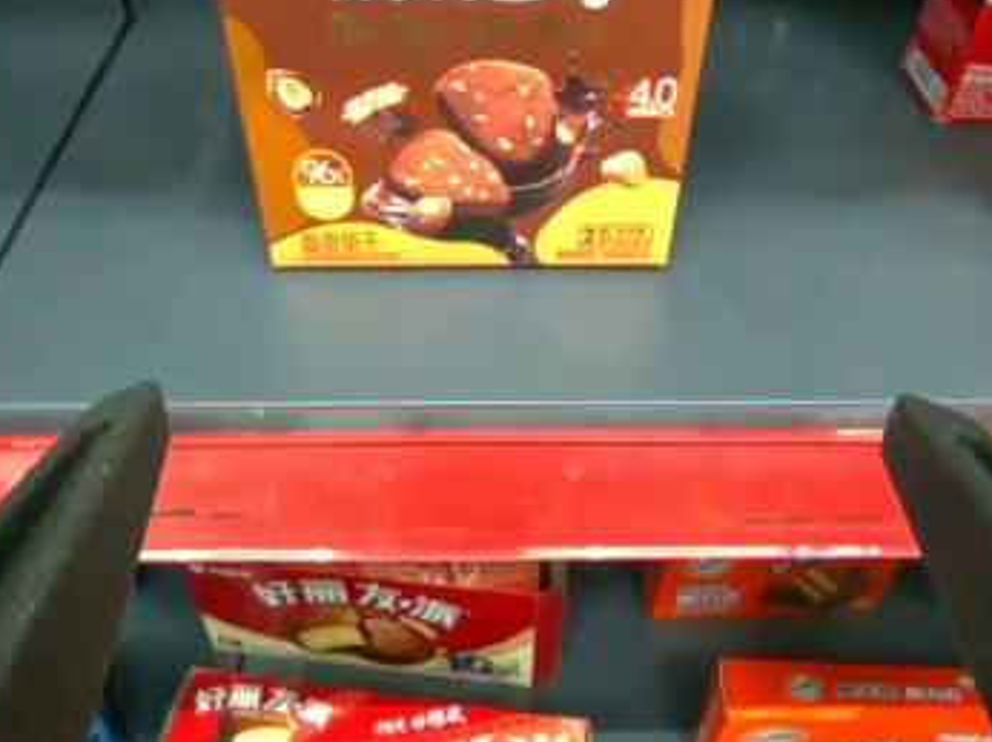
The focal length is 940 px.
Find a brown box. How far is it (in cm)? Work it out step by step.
Pixel: (465, 64)
Edge pixels: (239, 100), (695, 100)
Size in the image = 695 − 239 = 456 px
True size ≈ 13.5 cm
Distance = focal length × true size / size in the image = 940 × 13.5 / 456 = 27.8 cm
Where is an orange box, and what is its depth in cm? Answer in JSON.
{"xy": [818, 723], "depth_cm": 57.0}
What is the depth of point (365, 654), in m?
0.68
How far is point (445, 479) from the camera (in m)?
0.28
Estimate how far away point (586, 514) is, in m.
0.28
